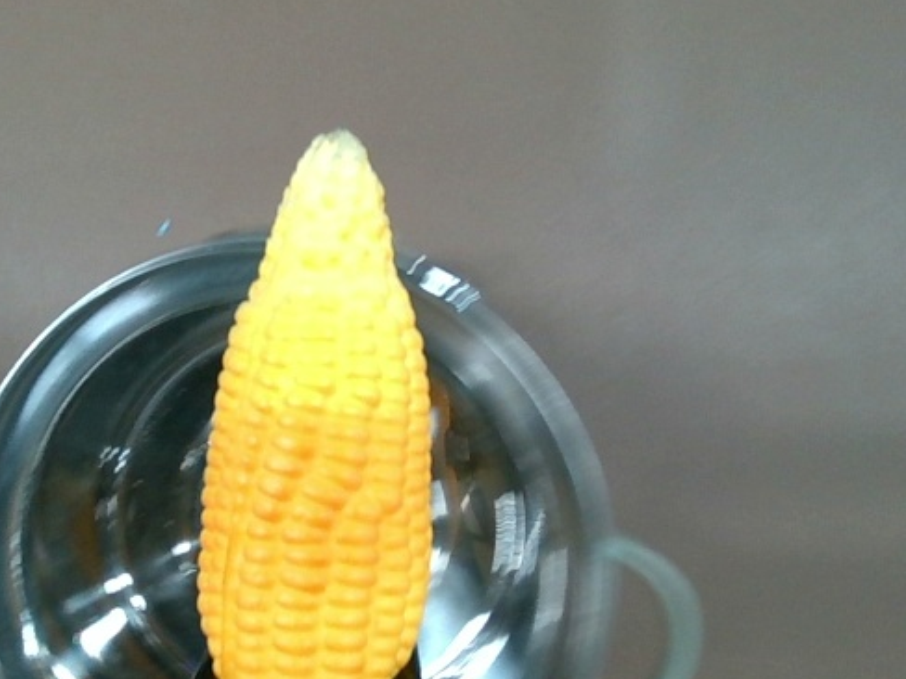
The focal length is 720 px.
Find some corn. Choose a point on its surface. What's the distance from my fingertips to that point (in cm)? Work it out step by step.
Where the fingertips would meet: pixel (313, 672), depth ≈ 16.4 cm
Corn: pixel (316, 481), depth ≈ 12.0 cm
Forward = object depth - fingertip depth = 12.0 - 16.4 = -4.4 cm
Right of the fingertips ≈ 0.3 cm
Down from the fingertips ≈ -4.8 cm
Straight-line distance = √(forward² + right² + down²) = √((-4.4)² + 0.3² + (-4.8)²) = 6.5 cm
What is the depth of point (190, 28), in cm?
37.8
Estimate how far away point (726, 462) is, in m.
0.362
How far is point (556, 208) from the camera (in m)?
0.364
